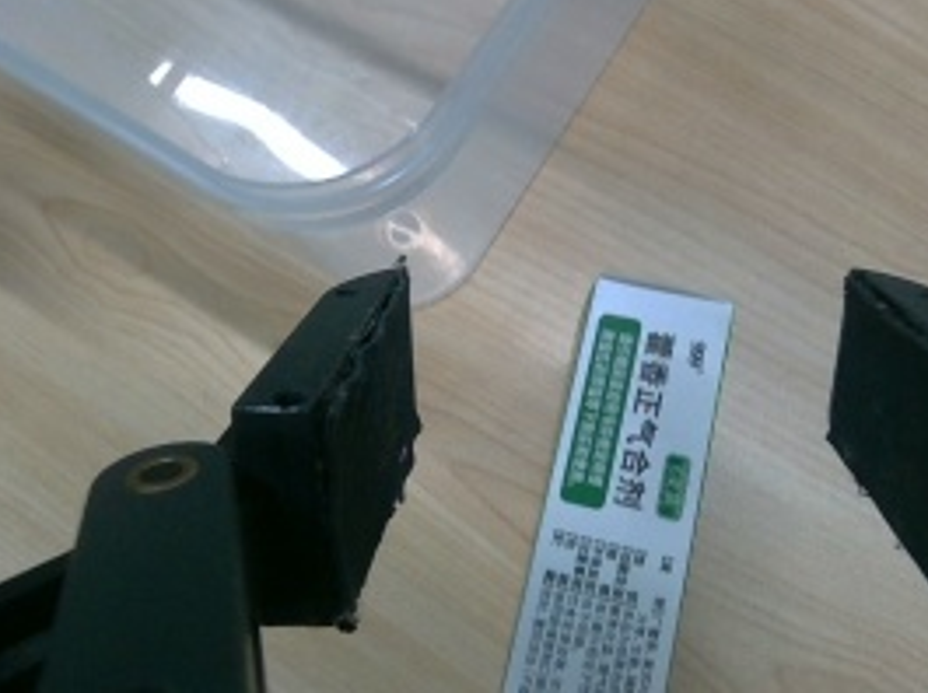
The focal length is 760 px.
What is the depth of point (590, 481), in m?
0.136
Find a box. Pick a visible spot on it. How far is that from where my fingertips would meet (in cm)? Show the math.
Where the fingertips would meet: at (618, 317), depth: about 11.2 cm
Box: at (607, 568), depth: about 13.1 cm
Forward = object depth - fingertip depth = 13.1 - 11.2 = 1.9 cm
Right of the fingertips: about 0.0 cm
Down from the fingertips: about 4.5 cm
Distance = sqrt(forward^2 + right^2 + down^2) = sqrt(1.9^2 + 0.0^2 + 4.5^2) = 4.9 cm
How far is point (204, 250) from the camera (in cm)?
25.0
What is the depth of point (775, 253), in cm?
24.9
